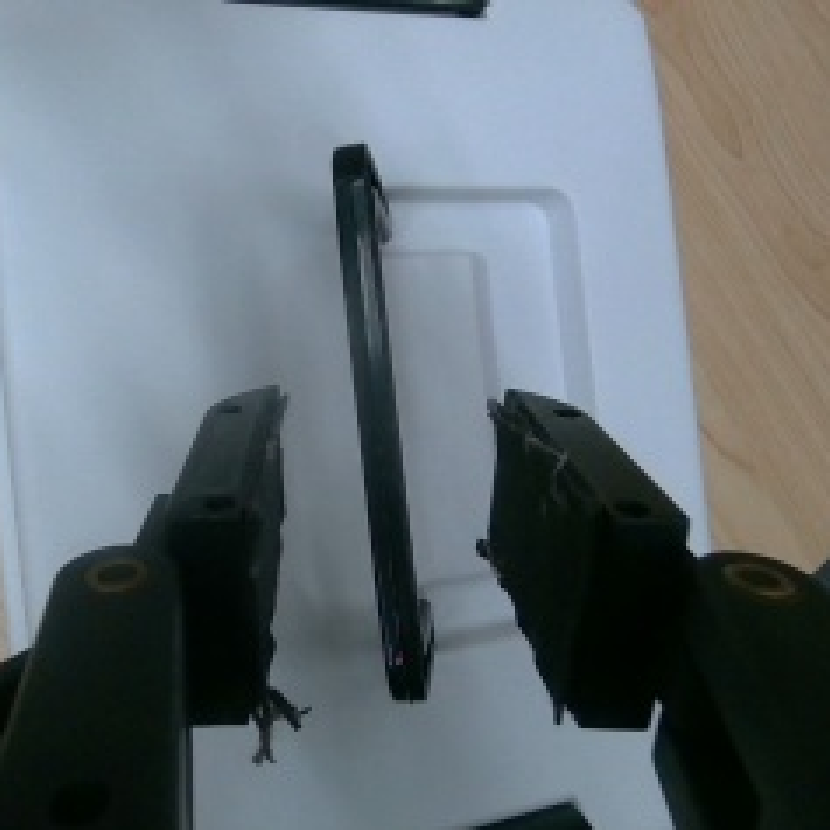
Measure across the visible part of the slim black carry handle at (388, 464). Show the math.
Actual size ≈ 10.5 cm
Opposite edges: (354, 145), (413, 698)
Size in the image = √((413 - 354)² + (698 - 145)²) = 556 px
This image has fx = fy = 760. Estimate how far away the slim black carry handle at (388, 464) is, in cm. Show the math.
Depth = focal length · actual size / size in the image = 760 · 10.5 / 556 = 14.4 cm
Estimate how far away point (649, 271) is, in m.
0.208
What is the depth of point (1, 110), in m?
0.157
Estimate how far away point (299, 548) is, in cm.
17.2
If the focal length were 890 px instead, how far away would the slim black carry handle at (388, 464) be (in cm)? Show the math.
Depth = focal length · actual size / size in the image = 890 · 10.5 / 556 = 16.8 cm
